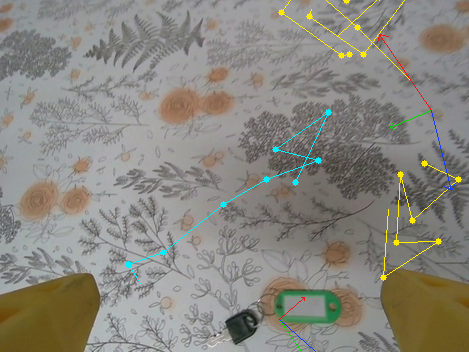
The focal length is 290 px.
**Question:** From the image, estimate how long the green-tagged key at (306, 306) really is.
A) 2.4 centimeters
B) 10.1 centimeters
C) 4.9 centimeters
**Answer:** C)

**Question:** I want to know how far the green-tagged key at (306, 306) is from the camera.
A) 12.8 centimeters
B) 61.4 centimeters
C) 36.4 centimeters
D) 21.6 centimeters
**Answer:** D)

